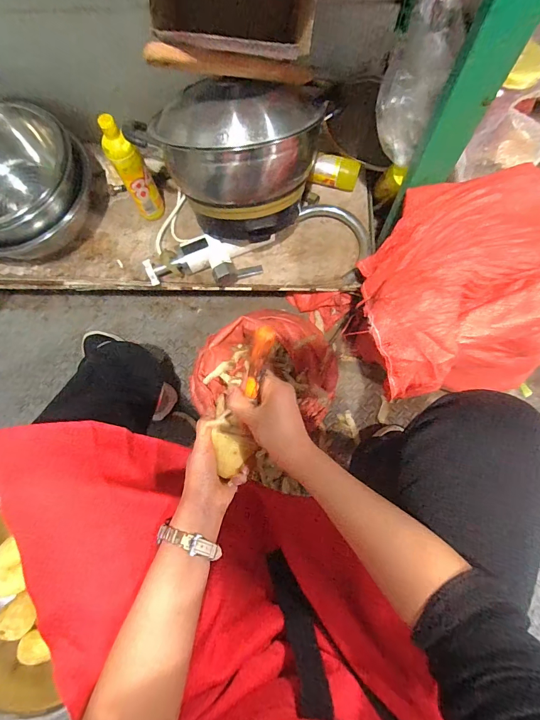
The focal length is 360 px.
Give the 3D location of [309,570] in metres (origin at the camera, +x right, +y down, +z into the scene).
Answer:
(0.048, 0.259, 0.450)

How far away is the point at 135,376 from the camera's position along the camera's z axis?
66.8cm

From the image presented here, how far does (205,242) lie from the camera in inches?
28.91

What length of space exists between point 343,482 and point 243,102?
0.57m

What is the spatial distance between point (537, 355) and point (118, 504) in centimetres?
67.2

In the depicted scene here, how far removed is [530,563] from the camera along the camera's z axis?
0.34 metres

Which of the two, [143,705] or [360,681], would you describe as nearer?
[143,705]

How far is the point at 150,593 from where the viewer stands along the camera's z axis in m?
0.35

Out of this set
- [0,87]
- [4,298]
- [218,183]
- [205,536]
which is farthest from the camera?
[4,298]

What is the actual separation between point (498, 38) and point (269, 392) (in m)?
0.47

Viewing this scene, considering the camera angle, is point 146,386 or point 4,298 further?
point 4,298

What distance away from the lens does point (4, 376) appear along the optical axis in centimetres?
86.7

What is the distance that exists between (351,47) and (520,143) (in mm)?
329

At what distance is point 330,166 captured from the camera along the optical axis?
771 mm

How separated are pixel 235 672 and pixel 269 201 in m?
0.67

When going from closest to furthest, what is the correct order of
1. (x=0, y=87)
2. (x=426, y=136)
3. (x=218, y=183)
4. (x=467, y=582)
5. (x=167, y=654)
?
1. (x=467, y=582)
2. (x=167, y=654)
3. (x=426, y=136)
4. (x=218, y=183)
5. (x=0, y=87)

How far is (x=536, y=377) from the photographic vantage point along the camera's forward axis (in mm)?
836

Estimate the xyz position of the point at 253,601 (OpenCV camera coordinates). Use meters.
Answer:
(-0.019, 0.286, 0.431)

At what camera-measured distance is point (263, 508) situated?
521 mm

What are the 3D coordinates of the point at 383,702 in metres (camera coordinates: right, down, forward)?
(0.105, 0.317, 0.338)

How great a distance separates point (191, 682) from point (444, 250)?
63.0cm

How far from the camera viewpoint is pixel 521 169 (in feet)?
1.94

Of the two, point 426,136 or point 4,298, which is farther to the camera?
point 4,298
